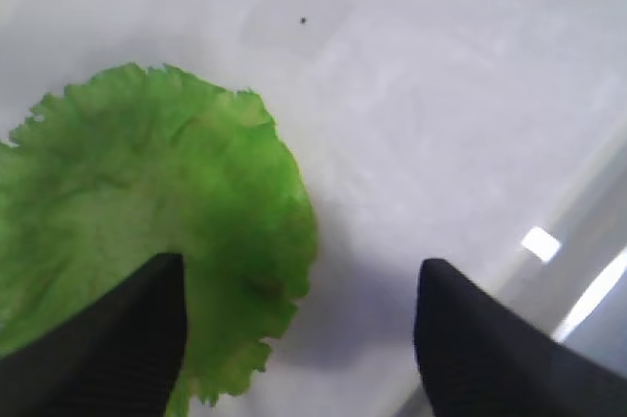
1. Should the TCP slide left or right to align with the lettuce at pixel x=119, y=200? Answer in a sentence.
Horizontally, the lettuce is offset from the gripper to the left.
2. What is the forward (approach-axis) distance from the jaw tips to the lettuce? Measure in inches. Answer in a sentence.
The forward offset of the lettuce from the gripper's fingertips along the approach axis is 2.2 inches.
